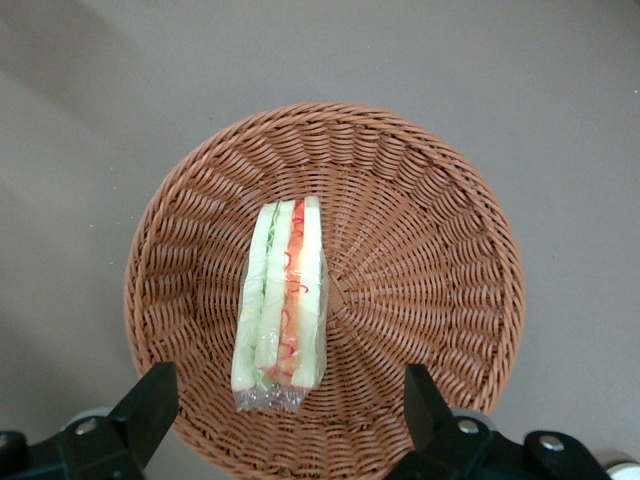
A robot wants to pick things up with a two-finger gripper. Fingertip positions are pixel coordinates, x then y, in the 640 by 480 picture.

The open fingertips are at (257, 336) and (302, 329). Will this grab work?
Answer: No

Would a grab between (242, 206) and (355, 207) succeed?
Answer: No

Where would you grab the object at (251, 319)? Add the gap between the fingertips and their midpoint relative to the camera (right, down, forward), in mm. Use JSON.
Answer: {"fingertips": [[227, 323], [331, 309]], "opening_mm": 66, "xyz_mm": [-27, 44, 243]}

